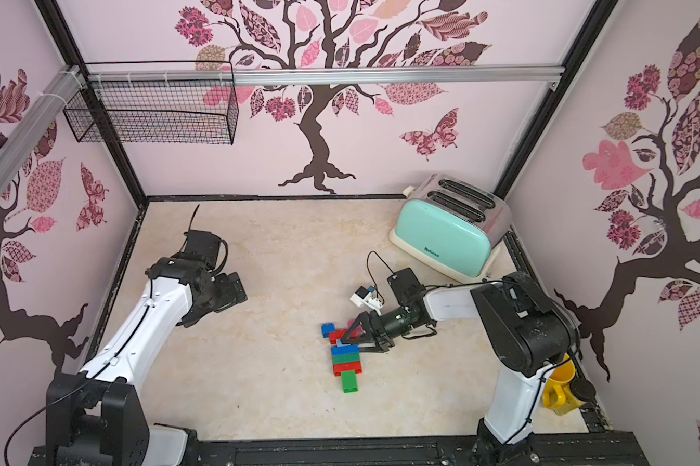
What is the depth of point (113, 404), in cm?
40.3
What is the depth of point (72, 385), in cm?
41.5
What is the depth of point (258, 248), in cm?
110.8
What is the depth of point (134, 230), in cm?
121.4
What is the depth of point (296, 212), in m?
1.214
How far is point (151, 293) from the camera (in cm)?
54.3
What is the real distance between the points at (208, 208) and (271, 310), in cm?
42.9
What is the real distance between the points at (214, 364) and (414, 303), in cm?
48.7
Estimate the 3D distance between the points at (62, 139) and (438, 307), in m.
0.888
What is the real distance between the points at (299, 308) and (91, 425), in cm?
59.1
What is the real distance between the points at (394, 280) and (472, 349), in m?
0.269
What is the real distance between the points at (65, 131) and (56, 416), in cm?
67.2
